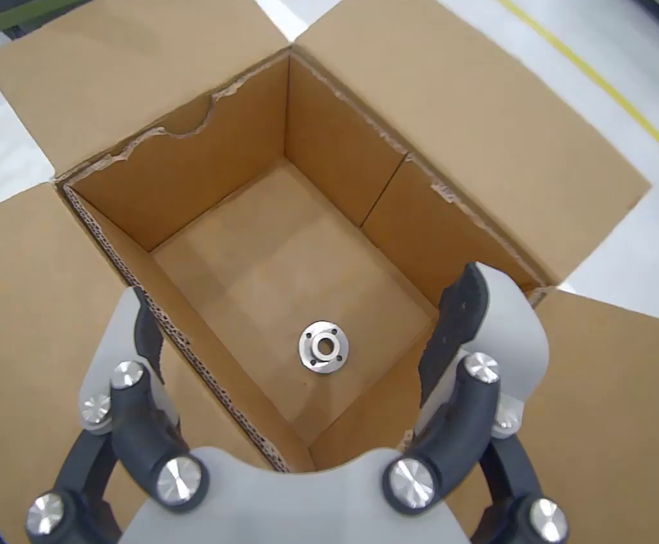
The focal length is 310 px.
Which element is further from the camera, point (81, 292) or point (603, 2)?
point (603, 2)

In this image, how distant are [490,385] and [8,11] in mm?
1794

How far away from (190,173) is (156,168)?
0.142 feet

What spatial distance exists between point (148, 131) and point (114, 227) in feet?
0.303

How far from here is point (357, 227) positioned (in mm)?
399

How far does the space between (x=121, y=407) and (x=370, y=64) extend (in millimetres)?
298

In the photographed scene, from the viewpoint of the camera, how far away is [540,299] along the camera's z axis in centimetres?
23.6

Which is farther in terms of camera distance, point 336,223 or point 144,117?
point 336,223

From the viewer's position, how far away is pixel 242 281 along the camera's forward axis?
36.1 cm

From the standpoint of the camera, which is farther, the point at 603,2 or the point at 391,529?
the point at 603,2

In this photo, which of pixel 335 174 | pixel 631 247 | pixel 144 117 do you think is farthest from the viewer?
pixel 631 247

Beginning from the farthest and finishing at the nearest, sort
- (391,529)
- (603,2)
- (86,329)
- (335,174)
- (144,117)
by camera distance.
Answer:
(603,2), (335,174), (144,117), (86,329), (391,529)

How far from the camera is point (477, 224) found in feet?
0.831

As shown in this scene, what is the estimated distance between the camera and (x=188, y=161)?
286 mm

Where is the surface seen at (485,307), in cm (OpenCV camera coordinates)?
(4.2, 1.0, 8.6)

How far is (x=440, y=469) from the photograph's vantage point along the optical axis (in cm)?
6.1

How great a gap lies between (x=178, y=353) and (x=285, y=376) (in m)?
0.172

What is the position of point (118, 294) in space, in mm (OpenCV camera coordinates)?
(-138, 15, 188)

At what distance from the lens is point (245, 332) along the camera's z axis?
346 mm

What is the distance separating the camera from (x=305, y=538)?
0.052 m

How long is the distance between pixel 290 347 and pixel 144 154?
0.238 metres

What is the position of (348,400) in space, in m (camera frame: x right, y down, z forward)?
(0.019, 0.144, 0.339)

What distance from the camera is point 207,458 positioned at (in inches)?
2.38
